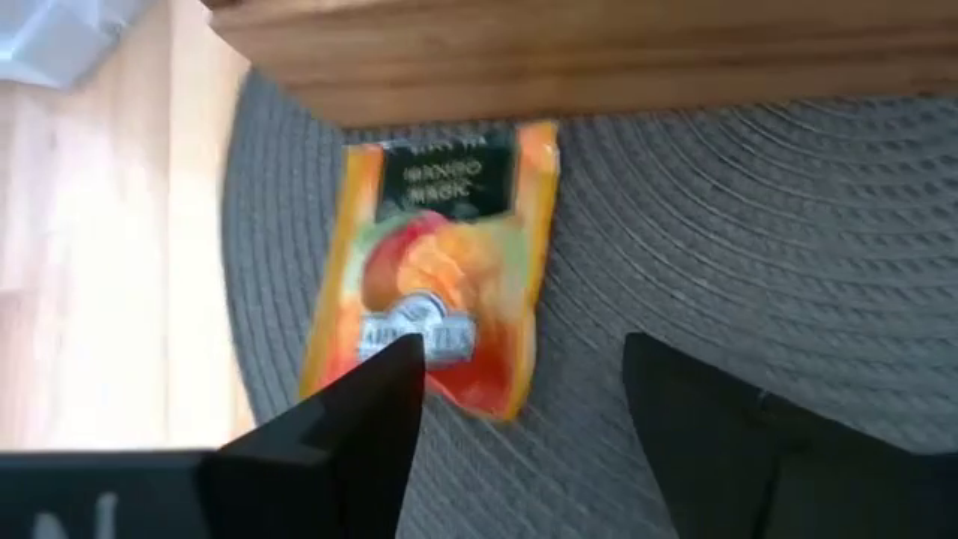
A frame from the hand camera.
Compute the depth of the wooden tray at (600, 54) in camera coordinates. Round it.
The depth is 10 cm.

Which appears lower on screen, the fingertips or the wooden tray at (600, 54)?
The fingertips are lower in the picture.

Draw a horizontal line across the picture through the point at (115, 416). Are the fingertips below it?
No.

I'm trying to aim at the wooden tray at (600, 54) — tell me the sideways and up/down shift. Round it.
2 cm right and 6 cm up.

